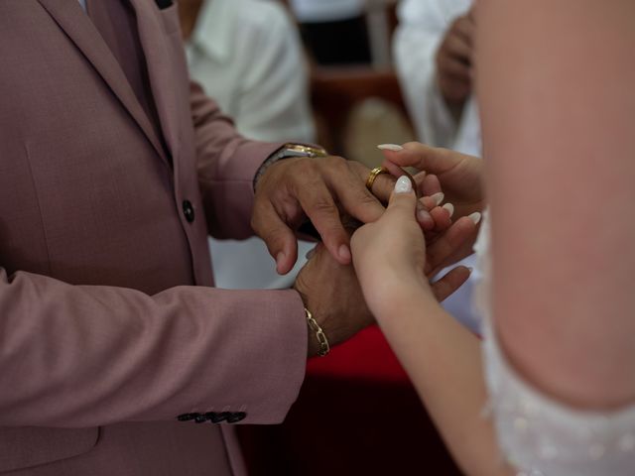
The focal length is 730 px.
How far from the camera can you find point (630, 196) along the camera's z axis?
1.47ft

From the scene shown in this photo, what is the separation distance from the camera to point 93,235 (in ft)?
2.64

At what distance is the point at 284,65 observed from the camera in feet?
7.86

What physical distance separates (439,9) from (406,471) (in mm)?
1184

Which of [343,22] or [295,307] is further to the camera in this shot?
[343,22]

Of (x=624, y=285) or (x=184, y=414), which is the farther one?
(x=184, y=414)

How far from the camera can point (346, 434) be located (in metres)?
1.43

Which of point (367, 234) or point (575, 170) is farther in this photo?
point (367, 234)

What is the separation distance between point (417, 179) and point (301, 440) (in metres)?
0.78

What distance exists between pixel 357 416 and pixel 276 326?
680 millimetres

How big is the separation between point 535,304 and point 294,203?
0.51 metres

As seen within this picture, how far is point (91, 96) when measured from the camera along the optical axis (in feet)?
2.59

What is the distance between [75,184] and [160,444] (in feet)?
1.08

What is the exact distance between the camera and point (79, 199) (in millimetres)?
785

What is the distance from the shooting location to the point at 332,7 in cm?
400

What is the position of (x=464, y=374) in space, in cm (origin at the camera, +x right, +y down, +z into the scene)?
(12, 11, 58)

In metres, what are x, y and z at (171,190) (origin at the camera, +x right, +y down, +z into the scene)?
(-0.18, -0.06, 0.88)

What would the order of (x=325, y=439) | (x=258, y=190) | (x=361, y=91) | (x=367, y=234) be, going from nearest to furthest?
1. (x=367, y=234)
2. (x=258, y=190)
3. (x=325, y=439)
4. (x=361, y=91)

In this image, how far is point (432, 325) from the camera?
1.95ft

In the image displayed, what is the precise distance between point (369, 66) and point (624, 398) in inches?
145

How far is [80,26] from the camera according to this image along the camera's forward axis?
0.78 metres

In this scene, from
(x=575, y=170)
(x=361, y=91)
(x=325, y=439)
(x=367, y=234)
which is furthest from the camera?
(x=361, y=91)

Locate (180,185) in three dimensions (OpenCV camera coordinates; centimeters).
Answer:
(-17, -6, 89)
